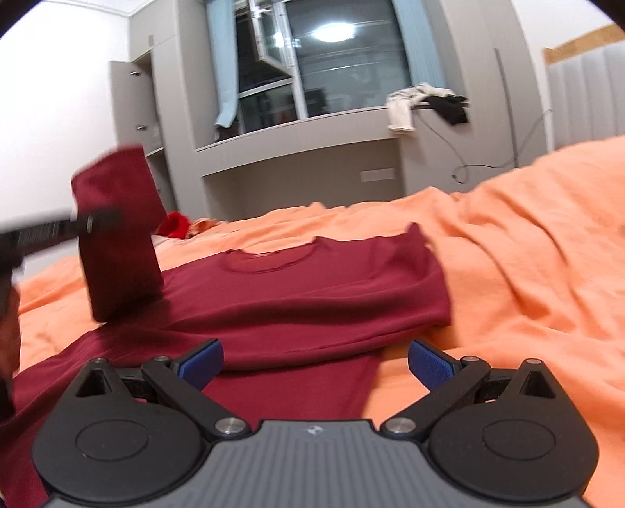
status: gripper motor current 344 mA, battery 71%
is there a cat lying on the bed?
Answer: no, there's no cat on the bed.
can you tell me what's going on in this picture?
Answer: a dark red top is laid out on an orange-covered bed, with part of it being lifted on the left and a gripper in the foreground.
How much farther from the viewer is the orange bedspread at pixel (527, 274) than the surface at (313, 409)?
Answer: 0.3 feet.
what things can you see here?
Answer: a dark red top, orange bedding, a window, blue curtains, cabinets and gripper jaws
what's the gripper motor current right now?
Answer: 344 mA
distance camera the surface at (257, 99)
Answer: 7.3 feet.
